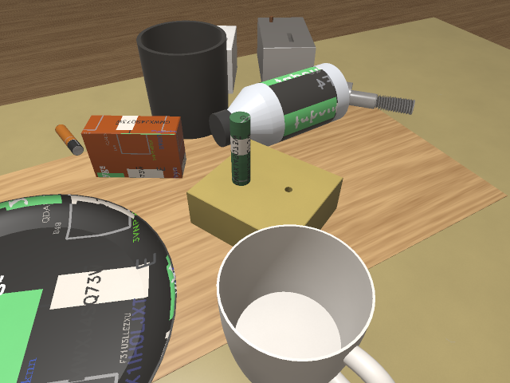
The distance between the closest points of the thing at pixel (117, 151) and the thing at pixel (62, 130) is 0.023 metres.
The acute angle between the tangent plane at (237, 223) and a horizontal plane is 89 degrees.
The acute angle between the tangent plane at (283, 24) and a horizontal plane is 0 degrees.
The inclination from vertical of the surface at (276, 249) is 3 degrees.
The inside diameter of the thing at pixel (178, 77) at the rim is 0.072 metres.
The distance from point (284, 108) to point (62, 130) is 0.210 metres.
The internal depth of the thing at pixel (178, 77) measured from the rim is 0.078 metres.
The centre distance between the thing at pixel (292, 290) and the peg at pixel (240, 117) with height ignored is 0.111 metres.
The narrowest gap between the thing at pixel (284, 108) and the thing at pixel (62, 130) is 0.117 metres.
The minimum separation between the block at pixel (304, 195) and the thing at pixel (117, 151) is 0.040 metres.
